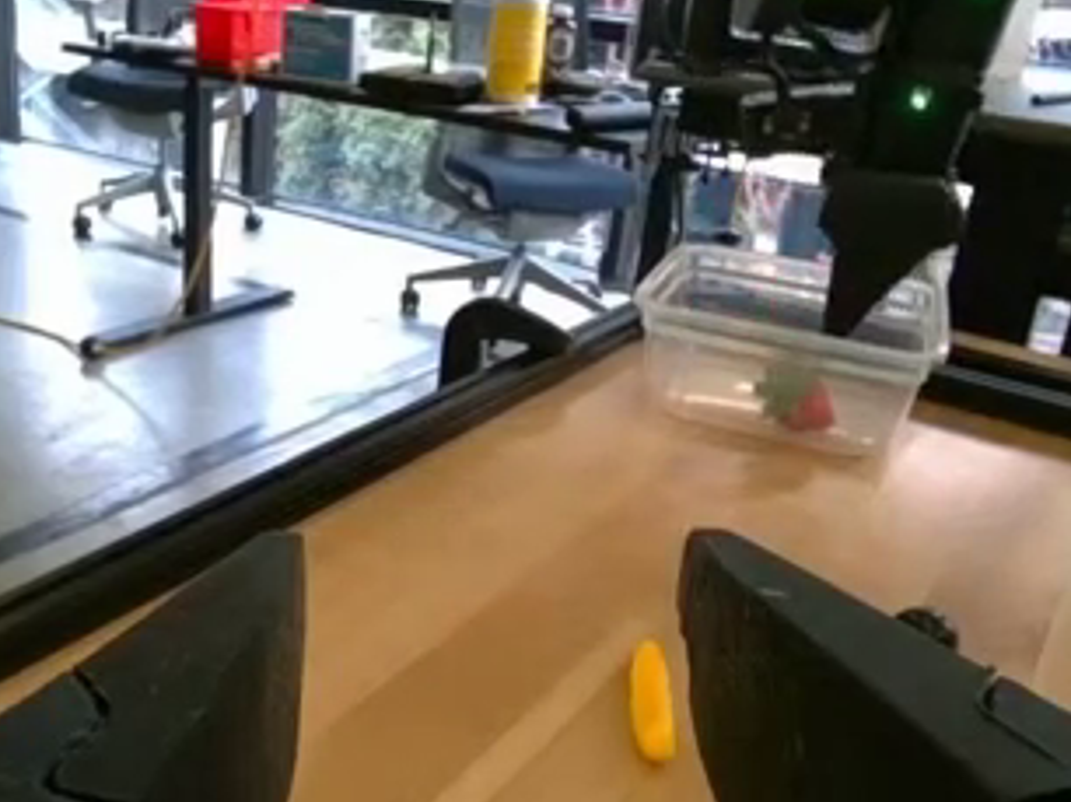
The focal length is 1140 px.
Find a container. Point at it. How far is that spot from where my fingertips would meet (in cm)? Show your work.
Where the fingertips would meet: pixel (500, 592), depth ≈ 11.0 cm
Container: pixel (754, 376), depth ≈ 61.8 cm
Ahead = object depth − fingertip depth = 61.8 − 11.0 = 50.8 cm
Right of the fingertips ≈ 18.6 cm
Down from the fingertips ≈ -2.9 cm
Total distance = √(ahead² + right² + down²) = √(50.8² + 18.6² + (-2.9)²) = 54.2 cm
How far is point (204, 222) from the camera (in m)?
3.241
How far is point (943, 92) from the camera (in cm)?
56.6
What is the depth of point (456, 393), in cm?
63.3
